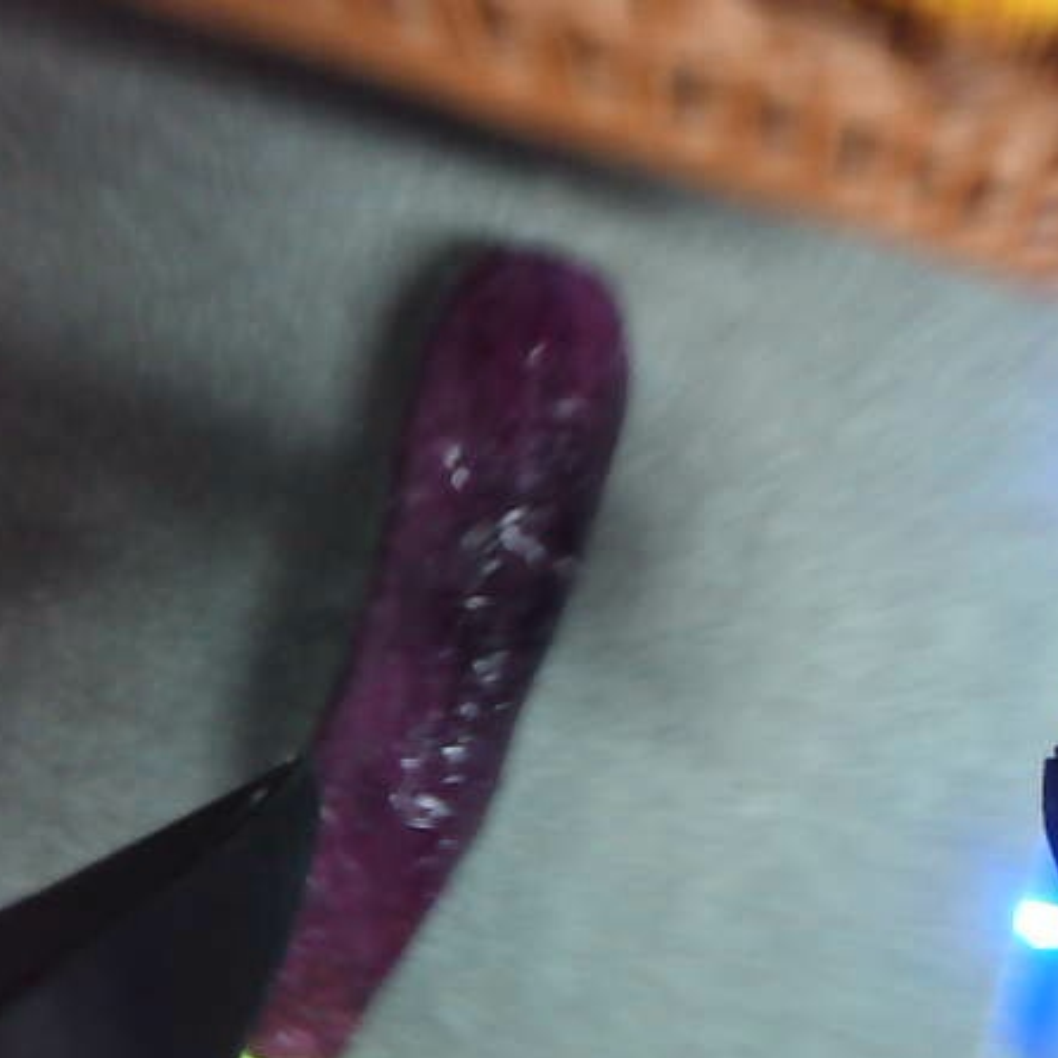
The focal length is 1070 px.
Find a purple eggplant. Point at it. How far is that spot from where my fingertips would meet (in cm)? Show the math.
Where the fingertips would meet: pixel (683, 788), depth: about 13.3 cm
Purple eggplant: pixel (466, 691), depth: about 17.6 cm
Forward = object depth - fingertip depth = 17.6 - 13.3 = 4.3 cm
Right of the fingertips: about -3.6 cm
Down from the fingertips: about -0.7 cm
Total distance = sqrt(forward^2 + right^2 + down^2) = sqrt(4.3^2 + (-3.6)^2 + (-0.7)^2) = 5.7 cm
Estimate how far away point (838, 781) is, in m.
0.221
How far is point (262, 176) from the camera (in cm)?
19.8
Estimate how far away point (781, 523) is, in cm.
21.7
